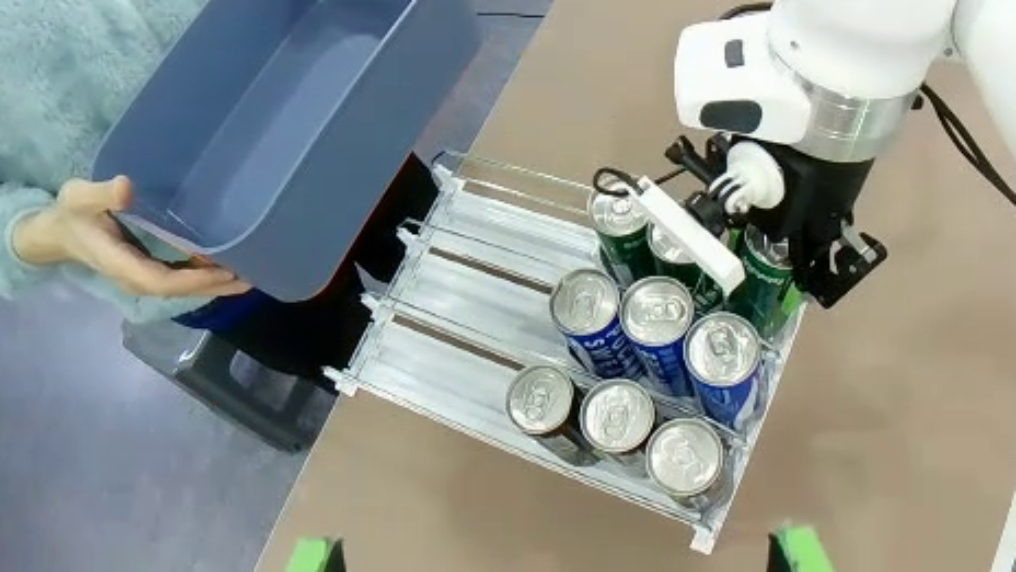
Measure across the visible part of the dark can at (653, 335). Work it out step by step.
Real size ≈ 3.8 cm
Endpoints: (626, 335), (683, 336)
Size in the image = sqrt((683 - 626)^2 + (336 - 335)^2) = 57 px
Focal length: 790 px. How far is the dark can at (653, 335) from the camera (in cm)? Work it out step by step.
Depth = focal length * real size / size in the image = 790 * 3.8 / 57 = 52.7 cm
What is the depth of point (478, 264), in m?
0.746
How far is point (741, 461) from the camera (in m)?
0.609
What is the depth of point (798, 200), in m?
0.416
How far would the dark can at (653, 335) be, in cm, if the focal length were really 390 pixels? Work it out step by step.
Depth = focal length * real size / size in the image = 390 * 3.8 / 57 = 26.0 cm
